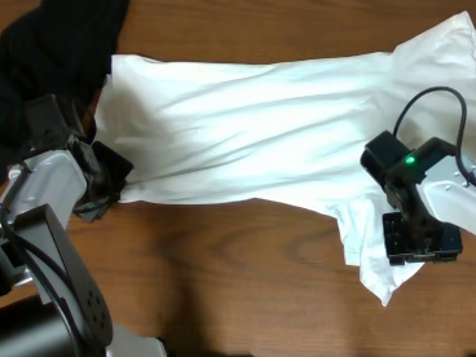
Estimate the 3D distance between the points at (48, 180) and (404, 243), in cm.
44.6
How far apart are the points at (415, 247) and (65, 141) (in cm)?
45.0
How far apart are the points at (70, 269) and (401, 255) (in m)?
0.442
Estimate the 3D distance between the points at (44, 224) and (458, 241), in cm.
52.1
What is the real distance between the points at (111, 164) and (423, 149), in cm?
45.1
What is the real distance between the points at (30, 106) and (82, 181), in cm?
15.1
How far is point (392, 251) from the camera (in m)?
0.787
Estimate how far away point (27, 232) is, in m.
0.458
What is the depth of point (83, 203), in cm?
82.9
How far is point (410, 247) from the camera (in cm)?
78.8
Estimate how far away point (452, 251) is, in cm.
78.1
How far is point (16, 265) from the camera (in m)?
0.490
